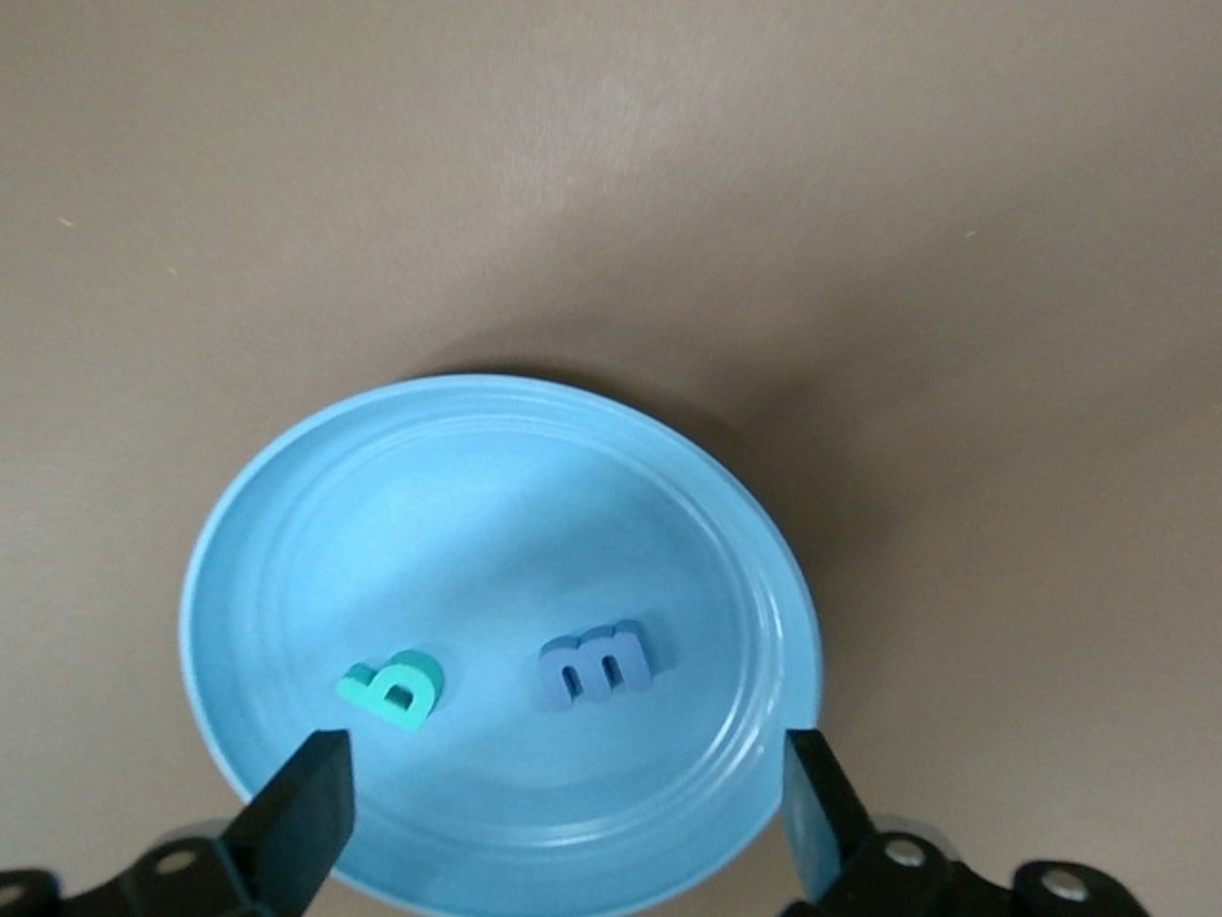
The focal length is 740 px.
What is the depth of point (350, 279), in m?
0.216
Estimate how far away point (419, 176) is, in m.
0.206
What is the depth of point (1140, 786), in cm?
26.1
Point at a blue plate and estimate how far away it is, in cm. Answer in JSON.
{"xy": [289, 518], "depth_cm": 22.9}
